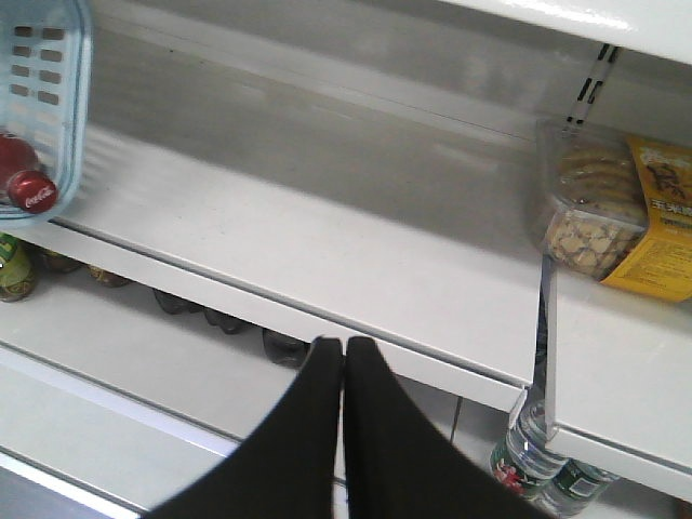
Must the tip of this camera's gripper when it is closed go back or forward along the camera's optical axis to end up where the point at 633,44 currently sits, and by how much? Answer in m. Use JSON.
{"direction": "forward", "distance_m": 0.116}

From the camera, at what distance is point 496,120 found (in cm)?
65.7

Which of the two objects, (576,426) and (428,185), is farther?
(428,185)

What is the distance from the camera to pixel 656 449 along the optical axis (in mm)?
390

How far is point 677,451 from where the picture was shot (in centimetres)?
39.1

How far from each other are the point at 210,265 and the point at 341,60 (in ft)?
1.14

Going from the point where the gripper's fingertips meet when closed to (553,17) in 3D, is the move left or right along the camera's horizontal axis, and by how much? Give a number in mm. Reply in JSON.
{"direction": "right", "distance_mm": 93}

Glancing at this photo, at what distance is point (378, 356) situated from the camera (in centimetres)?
10.4

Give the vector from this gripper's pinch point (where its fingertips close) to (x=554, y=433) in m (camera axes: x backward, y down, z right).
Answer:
(-0.281, 0.111, 0.154)

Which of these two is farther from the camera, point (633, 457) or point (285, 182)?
point (285, 182)

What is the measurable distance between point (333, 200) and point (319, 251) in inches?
3.09

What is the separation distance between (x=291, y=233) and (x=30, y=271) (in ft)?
1.51

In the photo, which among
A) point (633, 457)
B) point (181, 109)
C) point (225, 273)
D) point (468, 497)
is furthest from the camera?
point (181, 109)

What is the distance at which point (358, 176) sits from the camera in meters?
0.59

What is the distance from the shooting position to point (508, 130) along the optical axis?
2.165 ft

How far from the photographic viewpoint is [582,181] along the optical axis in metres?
0.48

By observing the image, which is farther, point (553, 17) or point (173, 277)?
point (173, 277)

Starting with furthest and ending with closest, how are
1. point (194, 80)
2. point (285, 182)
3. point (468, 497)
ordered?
1. point (194, 80)
2. point (285, 182)
3. point (468, 497)

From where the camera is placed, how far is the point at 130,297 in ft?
2.54

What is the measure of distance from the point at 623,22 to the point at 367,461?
23.7 centimetres

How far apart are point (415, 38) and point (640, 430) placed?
46.4 cm

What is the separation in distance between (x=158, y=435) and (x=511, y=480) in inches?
15.97

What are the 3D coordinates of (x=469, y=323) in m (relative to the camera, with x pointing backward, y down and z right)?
(-0.456, 0.069, 0.105)

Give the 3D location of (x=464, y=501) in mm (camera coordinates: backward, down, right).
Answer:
(-61, 29, 13)

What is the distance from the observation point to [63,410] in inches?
25.55

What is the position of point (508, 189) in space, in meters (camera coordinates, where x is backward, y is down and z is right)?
(-0.607, -0.061, 0.183)

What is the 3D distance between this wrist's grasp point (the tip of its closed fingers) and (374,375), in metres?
0.03
